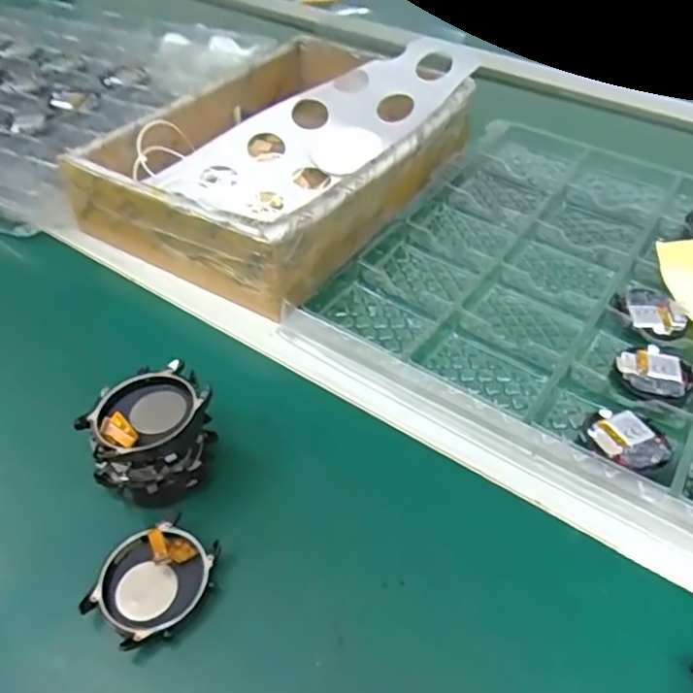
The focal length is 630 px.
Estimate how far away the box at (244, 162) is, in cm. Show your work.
Opposite edges: (102, 241), (476, 57)
Physical size ≈ 31.3 cm
Apparent size = √((476 - 102)² + (241 - 57)²) = 417 px
Depth = focal length · physical size / apparent size = 630 · 31.3 / 417 = 47.3 cm
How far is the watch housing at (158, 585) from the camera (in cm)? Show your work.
Opposite edges: (217, 541), (122, 650)
Physical size ≈ 6.1 cm
Apparent size = √((217 - 122)² + (650 - 541)²) = 145 px
Depth = focal length · physical size / apparent size = 630 · 6.1 / 145 = 26.5 cm
